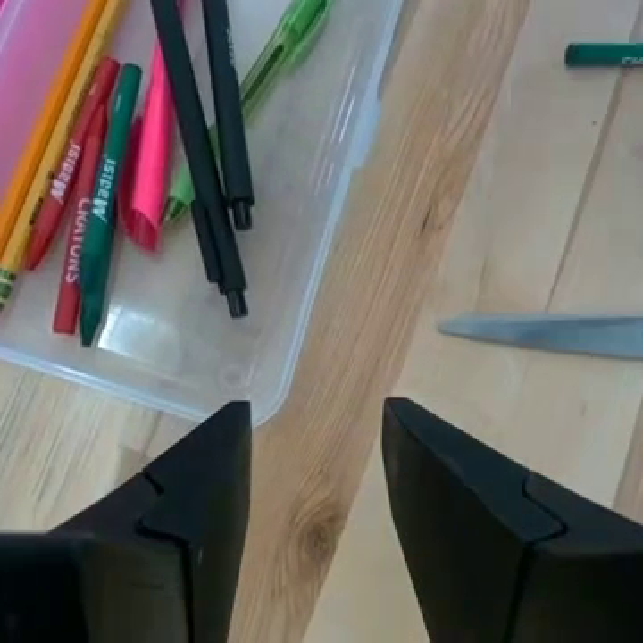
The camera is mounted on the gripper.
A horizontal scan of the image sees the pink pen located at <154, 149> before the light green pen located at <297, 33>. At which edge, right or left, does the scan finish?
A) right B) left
A
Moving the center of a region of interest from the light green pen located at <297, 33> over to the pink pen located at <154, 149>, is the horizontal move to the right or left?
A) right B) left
B
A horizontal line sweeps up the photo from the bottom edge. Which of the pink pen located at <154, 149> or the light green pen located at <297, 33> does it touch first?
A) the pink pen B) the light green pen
A
